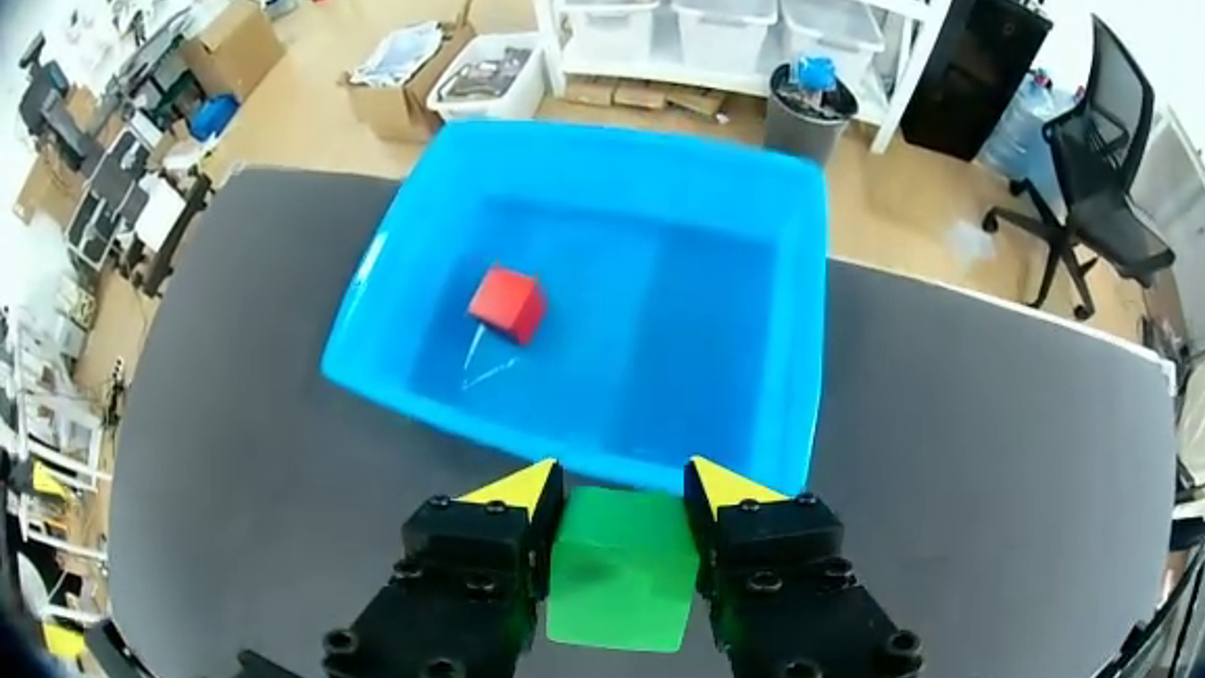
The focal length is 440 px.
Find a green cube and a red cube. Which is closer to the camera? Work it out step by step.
Green cube: at (622, 597), depth ≈ 8.4 cm
Red cube: at (505, 305), depth ≈ 22.5 cm
Comparison: 8.4 < 22.5
Closer: green cube
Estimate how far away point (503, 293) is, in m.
0.228
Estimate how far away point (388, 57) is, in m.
1.175
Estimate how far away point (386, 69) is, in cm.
113.9
